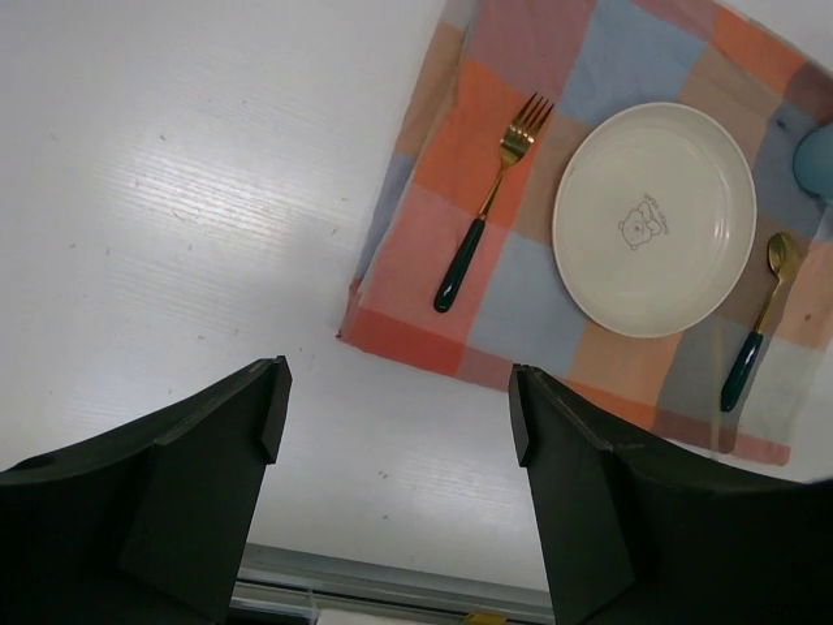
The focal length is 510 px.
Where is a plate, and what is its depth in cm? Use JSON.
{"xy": [655, 214], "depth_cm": 45.5}
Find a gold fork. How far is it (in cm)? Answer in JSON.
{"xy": [518, 137], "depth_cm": 41.1}
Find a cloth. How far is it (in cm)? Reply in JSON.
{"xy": [600, 57], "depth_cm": 41.5}
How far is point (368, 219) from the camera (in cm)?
40.8
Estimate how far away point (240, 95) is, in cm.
37.5
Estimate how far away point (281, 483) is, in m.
0.427
